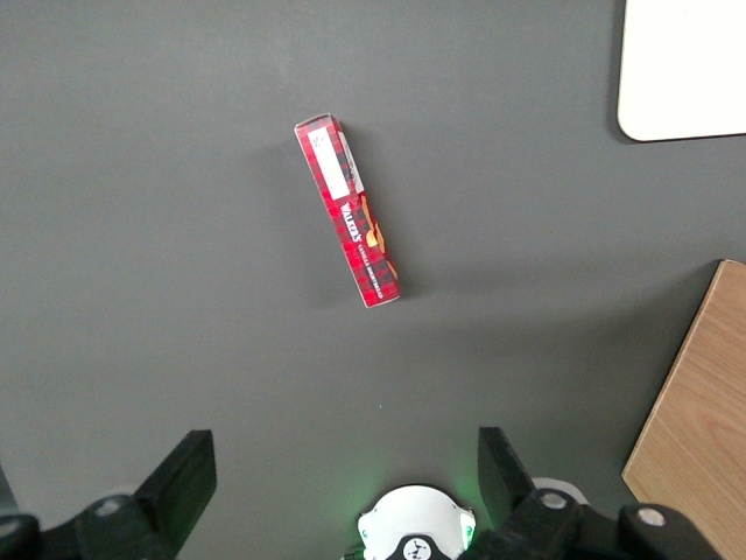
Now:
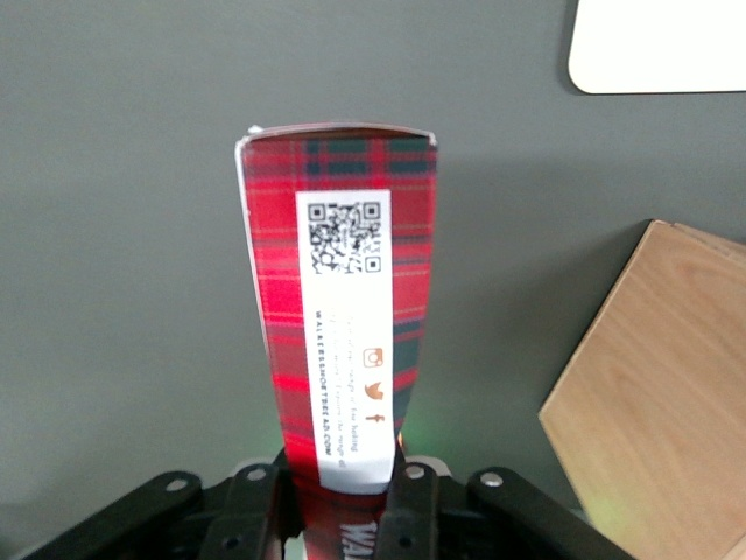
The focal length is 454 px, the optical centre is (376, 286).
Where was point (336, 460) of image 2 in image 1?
moved
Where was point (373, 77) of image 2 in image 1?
[436, 140]
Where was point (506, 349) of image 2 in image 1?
[579, 401]
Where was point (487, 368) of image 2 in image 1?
[561, 422]
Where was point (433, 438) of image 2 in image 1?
hidden
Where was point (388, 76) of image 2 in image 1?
[450, 138]
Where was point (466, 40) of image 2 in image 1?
[519, 103]
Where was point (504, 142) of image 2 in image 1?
[561, 191]
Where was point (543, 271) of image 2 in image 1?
[612, 316]
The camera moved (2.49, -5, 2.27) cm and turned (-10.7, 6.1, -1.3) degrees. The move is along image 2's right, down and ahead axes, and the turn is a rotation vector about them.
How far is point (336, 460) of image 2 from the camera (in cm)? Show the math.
In image 1: it moved, so can't triangulate
Depth ≈ 11.3 cm
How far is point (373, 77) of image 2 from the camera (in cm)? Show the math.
In image 1: (436, 140)
Lens distortion: small
Without the rotation = (436, 140) rotated by (10.7, -6.1, 1.3) degrees = (395, 42)
Shift in y = 42 − 77 = -35 px
Pixels from centre = 42 − 286 = -244 px
Depth = (focal length × move down − pixels from centre × move ahead) / shift = (454 × (-5) − (-244) × 2.27) / (-35) = (-2270 − (-553.88)) / (-35) = -1716.12 / (-35) = 49.0 cm
